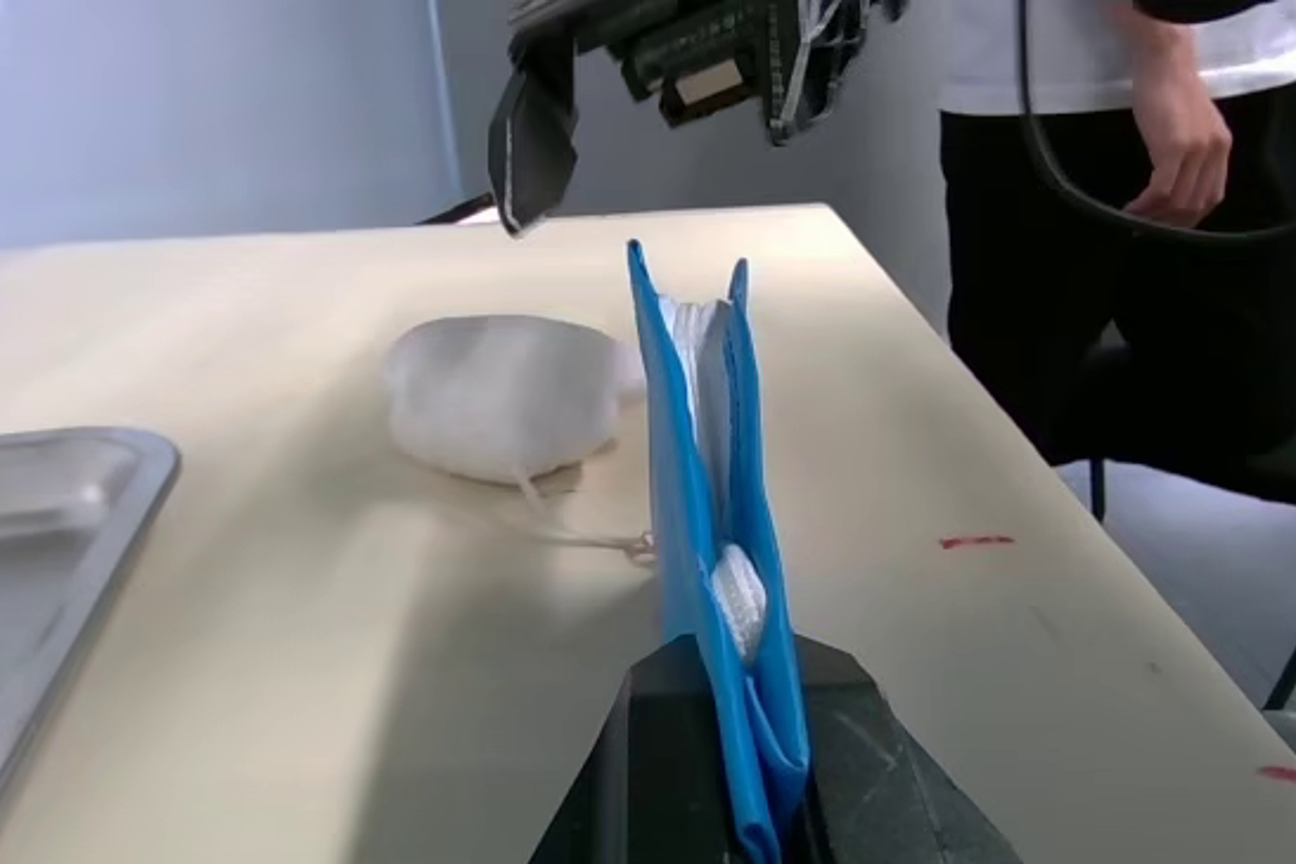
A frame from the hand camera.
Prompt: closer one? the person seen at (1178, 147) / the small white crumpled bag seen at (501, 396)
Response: The small white crumpled bag.

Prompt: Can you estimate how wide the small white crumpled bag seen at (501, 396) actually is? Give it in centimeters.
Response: 8.0 cm.

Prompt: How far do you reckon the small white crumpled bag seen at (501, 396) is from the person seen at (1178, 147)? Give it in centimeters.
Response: 77.8 cm.

